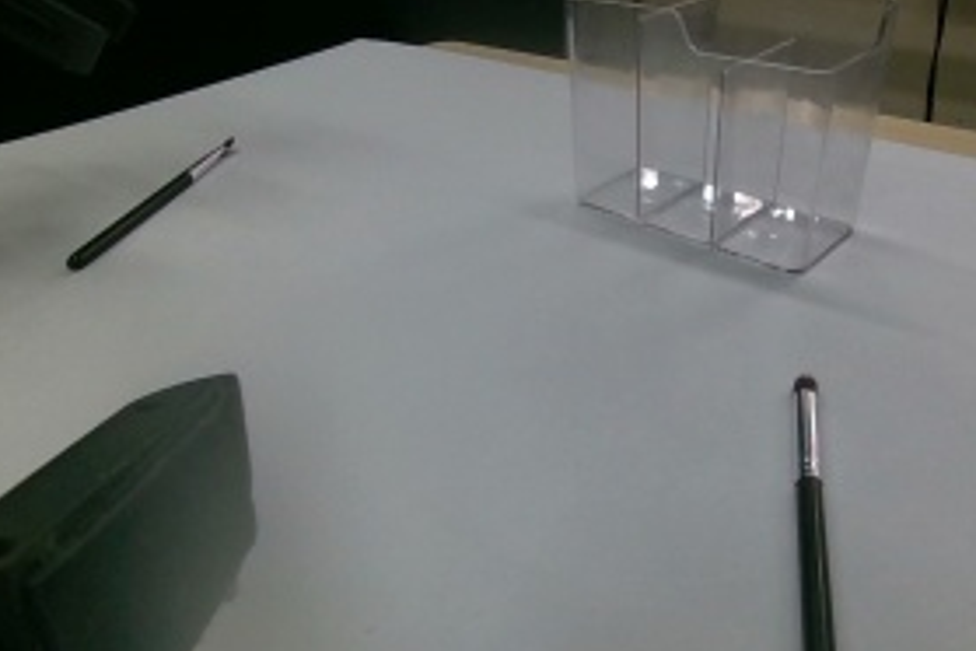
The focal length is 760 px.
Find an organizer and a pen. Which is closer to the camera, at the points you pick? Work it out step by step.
Organizer: pixel (725, 71), depth ~ 29.4 cm
Pen: pixel (169, 190), depth ~ 42.6 cm
Depths: 29.4 < 42.6
Closer to the camera: organizer
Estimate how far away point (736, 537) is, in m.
0.21
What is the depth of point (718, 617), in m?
0.19
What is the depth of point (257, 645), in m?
0.19
